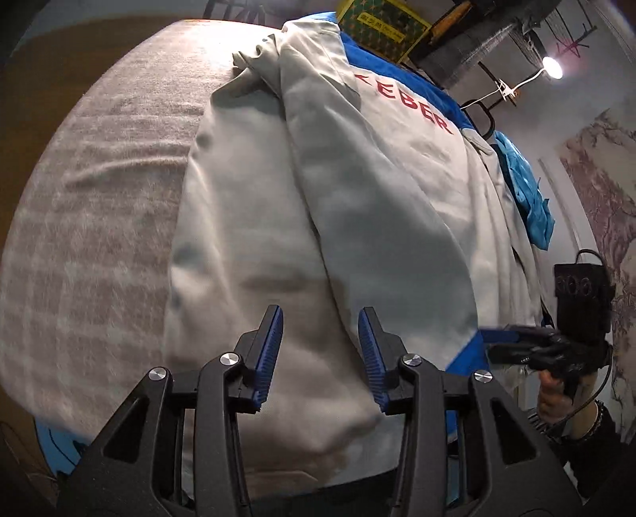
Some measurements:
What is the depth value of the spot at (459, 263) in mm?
175 millimetres
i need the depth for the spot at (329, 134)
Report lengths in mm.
182 millimetres
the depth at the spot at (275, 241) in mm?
175 millimetres
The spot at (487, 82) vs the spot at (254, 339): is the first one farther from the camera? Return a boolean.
true
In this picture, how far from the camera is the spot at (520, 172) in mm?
433 millimetres
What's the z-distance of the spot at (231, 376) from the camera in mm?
70 millimetres
